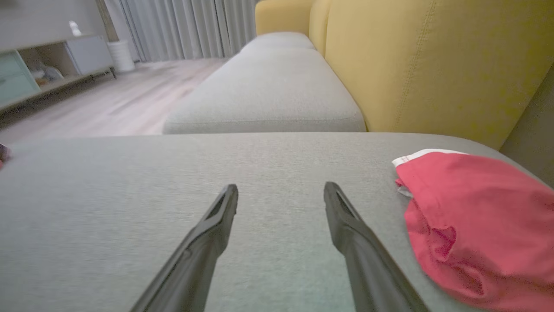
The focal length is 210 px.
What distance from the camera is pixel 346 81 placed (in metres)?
0.794

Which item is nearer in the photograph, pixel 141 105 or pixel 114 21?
pixel 141 105

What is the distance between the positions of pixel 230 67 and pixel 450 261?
1009 mm

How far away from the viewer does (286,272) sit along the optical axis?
0.176 m

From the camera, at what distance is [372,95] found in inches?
22.03

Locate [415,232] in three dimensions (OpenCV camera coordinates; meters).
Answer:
(0.126, 0.054, 0.194)

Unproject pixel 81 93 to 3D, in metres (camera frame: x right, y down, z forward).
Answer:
(-2.022, -0.824, 2.124)

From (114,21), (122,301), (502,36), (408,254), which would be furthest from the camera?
(114,21)

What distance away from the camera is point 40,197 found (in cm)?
26.2

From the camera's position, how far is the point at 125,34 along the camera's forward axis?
3.082 meters

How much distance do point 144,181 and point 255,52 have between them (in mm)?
1224

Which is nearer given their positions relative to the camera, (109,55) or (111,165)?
(111,165)

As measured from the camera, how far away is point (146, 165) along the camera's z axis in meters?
0.307

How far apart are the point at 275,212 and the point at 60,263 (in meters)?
0.205

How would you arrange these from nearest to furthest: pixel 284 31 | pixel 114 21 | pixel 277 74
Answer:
pixel 277 74 < pixel 284 31 < pixel 114 21

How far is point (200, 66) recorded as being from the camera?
2.819 metres

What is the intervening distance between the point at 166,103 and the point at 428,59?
180.4cm

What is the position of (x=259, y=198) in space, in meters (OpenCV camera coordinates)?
(-0.020, 0.028, 0.241)

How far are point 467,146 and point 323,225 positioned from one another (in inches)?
13.17

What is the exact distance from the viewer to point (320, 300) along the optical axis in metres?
0.160

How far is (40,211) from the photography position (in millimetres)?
241

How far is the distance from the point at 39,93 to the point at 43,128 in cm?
54.3
